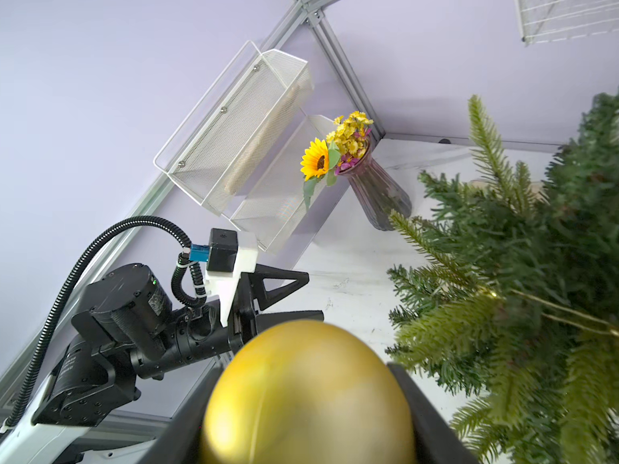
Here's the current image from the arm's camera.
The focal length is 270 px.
Input: Need the farther of the surface at 30,15 and the surface at 569,95 from the camera.
Output: surface at 569,95
Input: What's the range from the camera to the surface at 588,262? Answer in millimeters.
Output: 130
Input: So how far is the surface at 243,212 from the surface at 333,418? Answer in millimeters.
Output: 625
Input: Distance from camera to the surface at 243,212: does it exceed 360 millimeters?
Output: yes
Input: For this photo, is the surface at 541,140 or the surface at 333,418 closer to the camera?
Output: surface at 333,418
Input: The surface at 154,412 — depth? Answer in millimeters.
Output: 675
